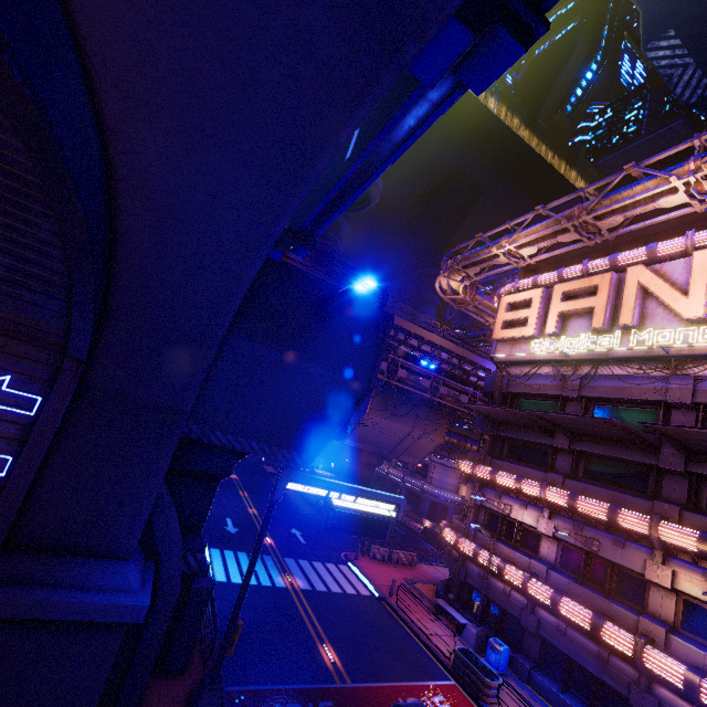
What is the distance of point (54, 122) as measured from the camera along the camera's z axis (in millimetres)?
3555

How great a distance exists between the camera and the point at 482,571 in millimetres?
21359

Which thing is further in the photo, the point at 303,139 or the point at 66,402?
the point at 66,402

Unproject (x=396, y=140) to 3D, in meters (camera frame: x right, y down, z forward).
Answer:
(0.51, -2.56, 4.26)

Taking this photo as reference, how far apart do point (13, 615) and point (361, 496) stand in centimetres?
936

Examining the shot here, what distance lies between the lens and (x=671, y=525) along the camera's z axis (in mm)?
14297

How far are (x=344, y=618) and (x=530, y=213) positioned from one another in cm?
2627

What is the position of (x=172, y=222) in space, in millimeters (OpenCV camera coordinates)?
(-3104, -2249, 6074)

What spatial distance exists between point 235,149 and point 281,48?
5.50 ft

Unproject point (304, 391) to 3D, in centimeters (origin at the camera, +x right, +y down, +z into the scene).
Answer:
(-161, 124, 1155)

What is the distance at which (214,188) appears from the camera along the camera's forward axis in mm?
5070

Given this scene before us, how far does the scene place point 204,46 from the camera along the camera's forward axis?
2994 millimetres

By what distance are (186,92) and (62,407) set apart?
787 centimetres

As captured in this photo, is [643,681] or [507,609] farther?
[507,609]

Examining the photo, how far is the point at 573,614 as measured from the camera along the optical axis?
16.0 metres

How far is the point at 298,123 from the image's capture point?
11.4 feet

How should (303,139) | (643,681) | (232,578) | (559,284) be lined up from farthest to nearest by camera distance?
1. (559,284)
2. (232,578)
3. (643,681)
4. (303,139)

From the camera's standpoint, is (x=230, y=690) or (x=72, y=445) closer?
(x=72, y=445)

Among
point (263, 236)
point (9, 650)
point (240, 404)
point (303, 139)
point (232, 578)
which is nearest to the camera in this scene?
point (303, 139)

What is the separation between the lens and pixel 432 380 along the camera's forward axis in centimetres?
3419

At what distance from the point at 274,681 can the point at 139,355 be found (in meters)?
12.8

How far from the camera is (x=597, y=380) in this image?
19594 mm

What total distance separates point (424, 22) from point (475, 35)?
56 cm
